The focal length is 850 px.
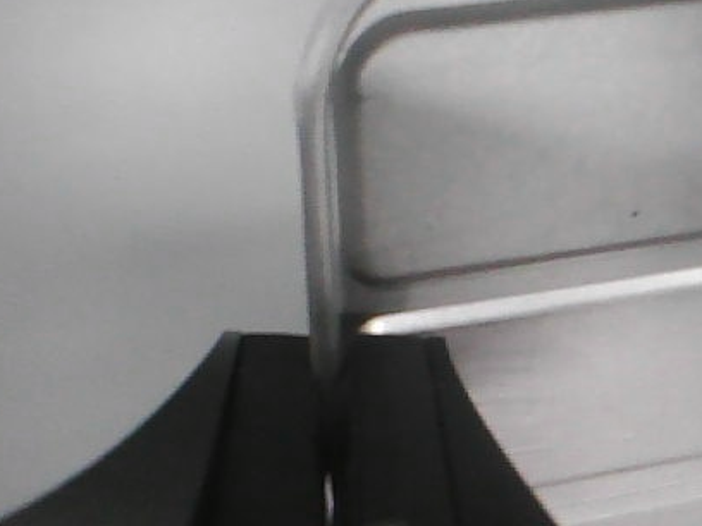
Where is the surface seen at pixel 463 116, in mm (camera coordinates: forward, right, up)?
(157, 21, 27)

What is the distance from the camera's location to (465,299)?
0.512 ft

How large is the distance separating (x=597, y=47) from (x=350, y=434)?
101 millimetres

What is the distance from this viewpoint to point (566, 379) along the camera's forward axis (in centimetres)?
19.0

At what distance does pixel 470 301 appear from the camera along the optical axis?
15.5cm

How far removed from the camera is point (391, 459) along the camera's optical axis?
9.0 centimetres

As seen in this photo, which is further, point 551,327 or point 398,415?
point 551,327

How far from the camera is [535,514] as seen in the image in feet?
0.27

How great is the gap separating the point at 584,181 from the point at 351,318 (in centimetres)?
5.9

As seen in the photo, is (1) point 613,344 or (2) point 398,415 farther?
(1) point 613,344

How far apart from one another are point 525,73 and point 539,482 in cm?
9.4

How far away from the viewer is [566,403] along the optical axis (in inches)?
7.60

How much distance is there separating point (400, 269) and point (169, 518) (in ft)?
0.29

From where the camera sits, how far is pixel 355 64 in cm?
15.6

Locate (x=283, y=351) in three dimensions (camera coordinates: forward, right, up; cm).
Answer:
(11.5, -0.9, -1.2)

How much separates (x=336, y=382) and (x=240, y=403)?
0.54 inches

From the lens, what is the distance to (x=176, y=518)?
0.238ft

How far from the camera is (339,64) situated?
0.16 meters

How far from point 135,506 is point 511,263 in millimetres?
105

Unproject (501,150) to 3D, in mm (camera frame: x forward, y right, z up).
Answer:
(159, 28, 21)

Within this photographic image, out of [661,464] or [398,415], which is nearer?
[398,415]
